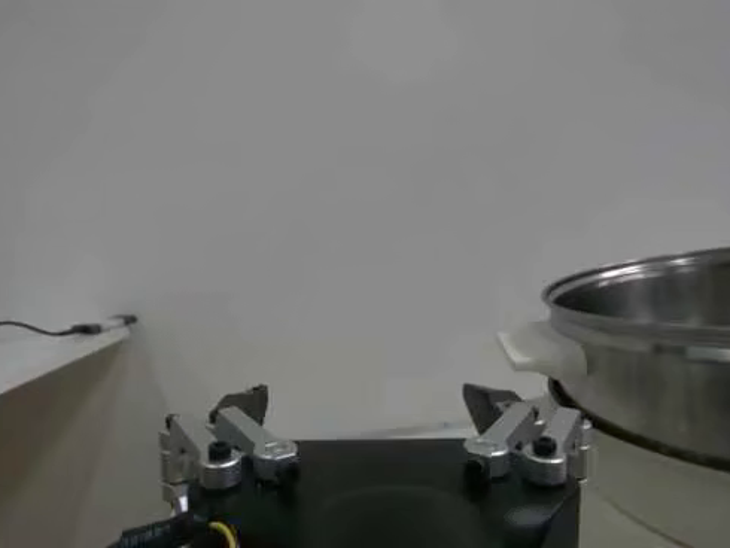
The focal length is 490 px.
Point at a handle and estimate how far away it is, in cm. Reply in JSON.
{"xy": [540, 350], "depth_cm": 32.5}
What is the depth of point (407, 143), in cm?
64.4
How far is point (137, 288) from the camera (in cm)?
69.9
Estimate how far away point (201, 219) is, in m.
0.680
